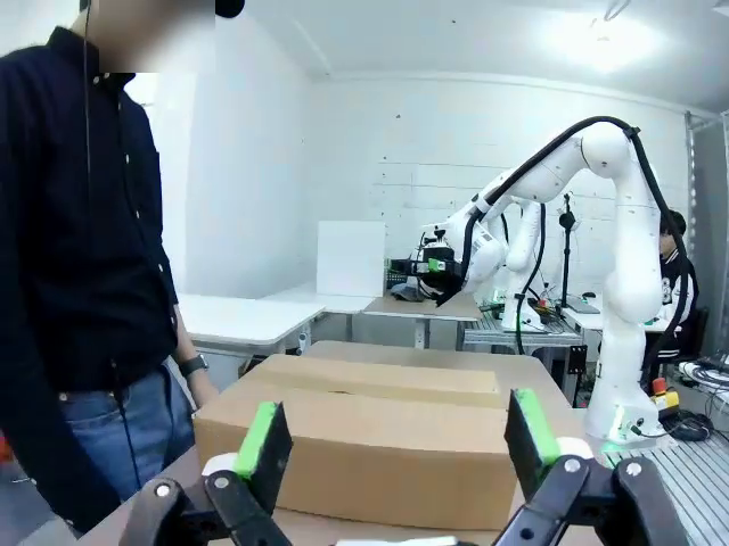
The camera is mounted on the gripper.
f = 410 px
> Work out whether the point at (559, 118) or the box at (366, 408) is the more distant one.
point at (559, 118)
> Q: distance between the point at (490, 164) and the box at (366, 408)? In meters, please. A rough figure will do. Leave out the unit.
3.2
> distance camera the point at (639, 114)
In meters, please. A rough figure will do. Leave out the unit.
3.0
